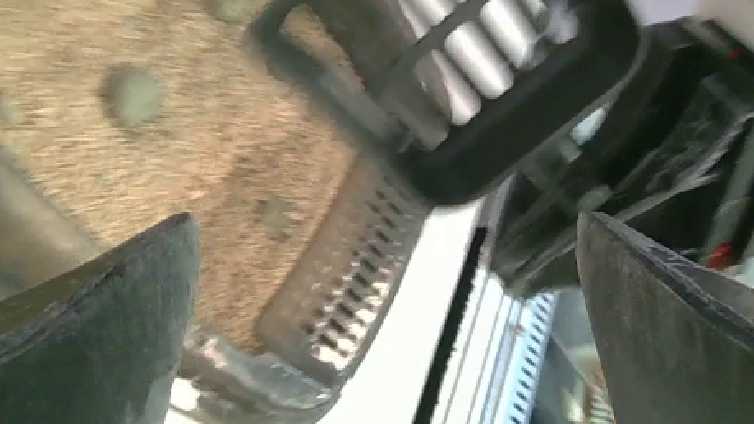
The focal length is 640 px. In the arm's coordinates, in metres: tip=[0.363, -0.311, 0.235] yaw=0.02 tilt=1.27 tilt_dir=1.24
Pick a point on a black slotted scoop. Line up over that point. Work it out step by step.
Black slotted scoop: pixel (528, 28)
Spot straight below the gripper: (52, 266)
Gap right in the image ≈ 0.071 m
Gap up in the image ≈ 0.074 m
Image right, in the arm's axes = (cos(yaw), sin(yaw)) = (cos(0.02), sin(0.02)) = (1.000, 0.020)
Image up, in the arm's axes = (-sin(yaw), cos(yaw)) = (-0.020, 1.000)
Move = gap right × image right + gap up × image up = 0.071 × (1.000, 0.020) + 0.074 × (-0.020, 1.000) = (0.070, 0.075) m
New position = tip + move = (0.363, -0.311) + (0.070, 0.075) = (0.433, -0.236) m
Distance to move = √(0.070² + 0.075²) = 0.103 m
Already lined up (within 0.02 m)? 0.103 ≥ 0.02, so no
